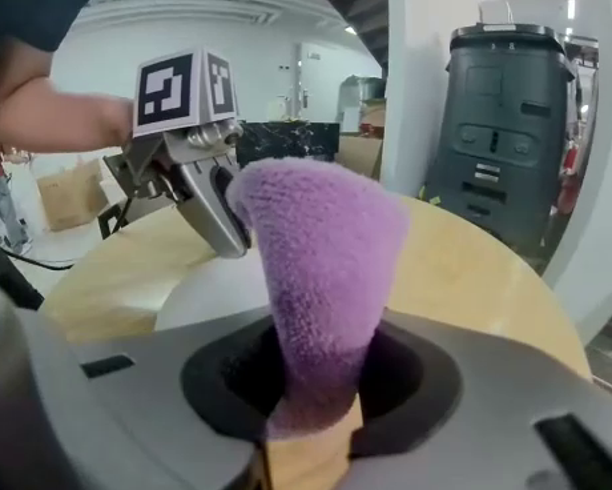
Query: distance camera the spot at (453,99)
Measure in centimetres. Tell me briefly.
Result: The distance between the lens and the spot at (453,99) is 58.6cm.
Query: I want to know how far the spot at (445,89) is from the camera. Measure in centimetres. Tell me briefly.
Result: The range from the camera to the spot at (445,89) is 77.9cm.
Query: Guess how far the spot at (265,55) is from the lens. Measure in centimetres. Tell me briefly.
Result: The depth of the spot at (265,55) is 223.7cm.
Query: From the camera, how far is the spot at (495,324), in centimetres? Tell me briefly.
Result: The spot at (495,324) lies at roughly 13.2cm from the camera.
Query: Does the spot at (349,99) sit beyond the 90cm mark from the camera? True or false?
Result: True.
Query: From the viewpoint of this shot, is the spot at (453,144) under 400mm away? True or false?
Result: False.
